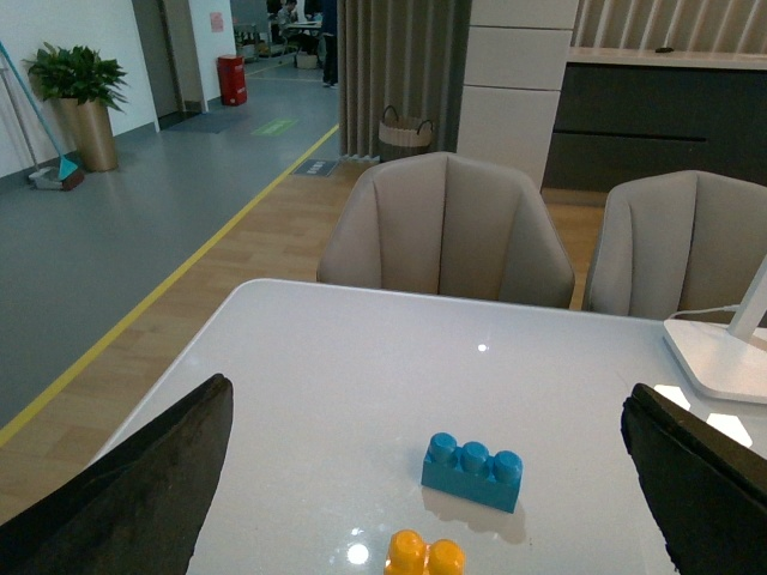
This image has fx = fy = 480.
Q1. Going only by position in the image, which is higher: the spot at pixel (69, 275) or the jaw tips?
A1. In the image, the spot at pixel (69, 275) appears higher than the jaw tips.

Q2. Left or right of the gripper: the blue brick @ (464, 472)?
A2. Right, judging by the image.

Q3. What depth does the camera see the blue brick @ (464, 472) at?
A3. It's about 17.9 inches away.

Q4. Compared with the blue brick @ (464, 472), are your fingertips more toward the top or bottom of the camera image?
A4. The fingertips are closer to the top edge than the blue brick @ (464, 472).

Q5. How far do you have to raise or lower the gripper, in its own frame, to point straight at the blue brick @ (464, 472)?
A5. Just 12.0 inches down.

